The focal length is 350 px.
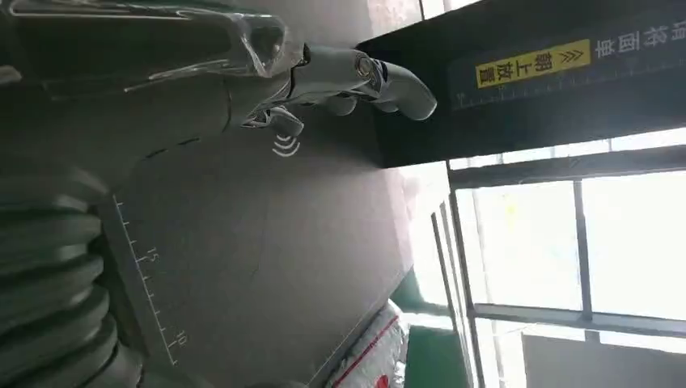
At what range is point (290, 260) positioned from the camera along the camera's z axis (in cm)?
26.6

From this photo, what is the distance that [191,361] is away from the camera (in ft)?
0.60

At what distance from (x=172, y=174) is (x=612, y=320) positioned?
9.020 ft

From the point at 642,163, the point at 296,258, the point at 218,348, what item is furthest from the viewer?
the point at 642,163

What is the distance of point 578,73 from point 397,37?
17.3 cm

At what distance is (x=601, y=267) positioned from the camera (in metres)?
2.13

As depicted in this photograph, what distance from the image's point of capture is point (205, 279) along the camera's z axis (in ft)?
0.65

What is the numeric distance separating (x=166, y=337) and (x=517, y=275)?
2.67 meters

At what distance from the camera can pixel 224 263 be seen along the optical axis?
21.0cm

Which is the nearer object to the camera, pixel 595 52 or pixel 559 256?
pixel 595 52

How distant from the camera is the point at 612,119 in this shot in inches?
11.34

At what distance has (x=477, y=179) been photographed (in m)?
2.44

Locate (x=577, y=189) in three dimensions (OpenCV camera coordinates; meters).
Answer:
(1.391, -0.039, 2.094)

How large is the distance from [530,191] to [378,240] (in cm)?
220.5

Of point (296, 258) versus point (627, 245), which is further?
point (627, 245)

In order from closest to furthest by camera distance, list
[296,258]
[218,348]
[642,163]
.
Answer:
[218,348]
[296,258]
[642,163]

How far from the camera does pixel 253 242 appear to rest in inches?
9.20

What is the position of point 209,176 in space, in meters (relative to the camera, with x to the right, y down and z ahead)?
(-0.083, -0.011, 0.205)

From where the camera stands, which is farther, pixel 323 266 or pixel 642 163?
pixel 642 163

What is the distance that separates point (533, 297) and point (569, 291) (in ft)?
0.78

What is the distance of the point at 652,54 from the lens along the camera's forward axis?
0.27m

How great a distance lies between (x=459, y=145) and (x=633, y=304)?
8.154 ft

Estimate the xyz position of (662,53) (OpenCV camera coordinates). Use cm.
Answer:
(24.2, -11.0, 26.5)
